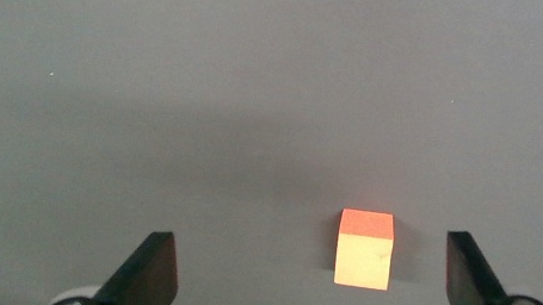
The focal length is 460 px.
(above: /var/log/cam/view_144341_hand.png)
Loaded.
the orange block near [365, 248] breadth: 6.0 centimeters
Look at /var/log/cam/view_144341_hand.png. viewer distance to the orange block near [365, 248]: 50.8 centimeters
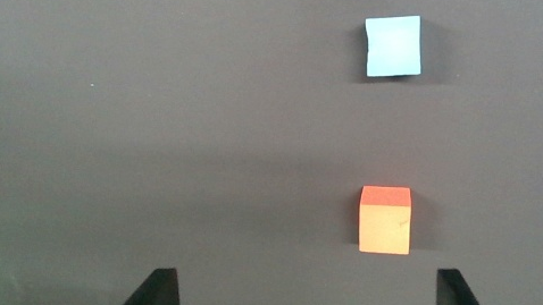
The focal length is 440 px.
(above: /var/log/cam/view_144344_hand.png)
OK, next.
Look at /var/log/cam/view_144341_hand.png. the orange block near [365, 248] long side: 8.6 centimeters
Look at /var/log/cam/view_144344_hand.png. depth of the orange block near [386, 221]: 52.3 centimeters
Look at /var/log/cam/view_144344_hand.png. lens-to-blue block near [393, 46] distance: 48.0 centimeters
